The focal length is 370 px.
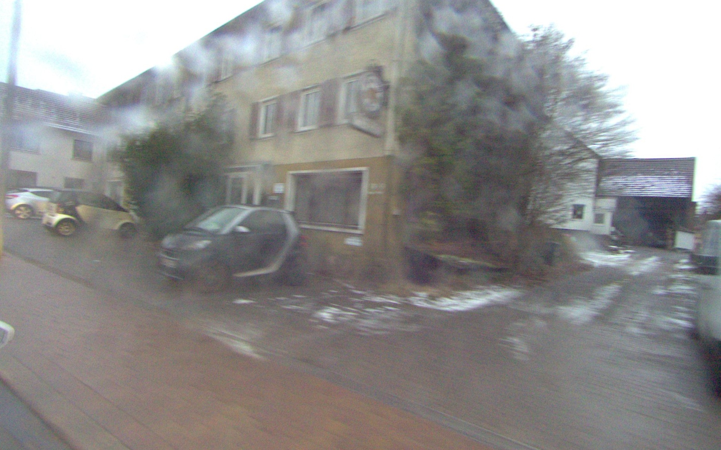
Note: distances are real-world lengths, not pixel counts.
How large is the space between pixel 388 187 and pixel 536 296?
452 cm

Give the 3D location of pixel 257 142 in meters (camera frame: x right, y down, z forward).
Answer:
(-3.58, -3.04, 12.61)

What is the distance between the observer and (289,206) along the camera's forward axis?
37.0ft

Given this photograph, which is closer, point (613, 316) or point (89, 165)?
point (613, 316)

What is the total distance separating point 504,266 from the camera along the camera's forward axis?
10.5 metres

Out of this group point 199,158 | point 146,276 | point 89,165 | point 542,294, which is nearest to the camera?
point 146,276

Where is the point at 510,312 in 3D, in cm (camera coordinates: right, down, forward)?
(285, 144, 709)

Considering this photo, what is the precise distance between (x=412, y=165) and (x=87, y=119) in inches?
1263

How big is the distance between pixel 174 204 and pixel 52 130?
2324 centimetres

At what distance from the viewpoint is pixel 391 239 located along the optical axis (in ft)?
28.7

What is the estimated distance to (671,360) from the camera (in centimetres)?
504

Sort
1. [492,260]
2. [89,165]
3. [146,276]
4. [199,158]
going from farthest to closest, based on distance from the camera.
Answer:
[89,165] > [199,158] > [492,260] > [146,276]

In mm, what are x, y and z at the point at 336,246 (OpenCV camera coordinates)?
(-687, 281, 9803)

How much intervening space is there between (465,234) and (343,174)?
12.8 feet

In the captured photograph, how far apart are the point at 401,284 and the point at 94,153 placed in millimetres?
30679

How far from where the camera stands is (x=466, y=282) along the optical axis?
8.28 metres

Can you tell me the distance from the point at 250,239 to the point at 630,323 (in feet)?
24.0

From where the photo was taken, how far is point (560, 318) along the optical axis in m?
7.05

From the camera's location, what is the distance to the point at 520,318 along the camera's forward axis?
6733 millimetres

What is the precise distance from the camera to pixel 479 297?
7.88 m

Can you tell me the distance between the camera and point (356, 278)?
8621mm

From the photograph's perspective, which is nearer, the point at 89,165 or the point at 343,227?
the point at 343,227
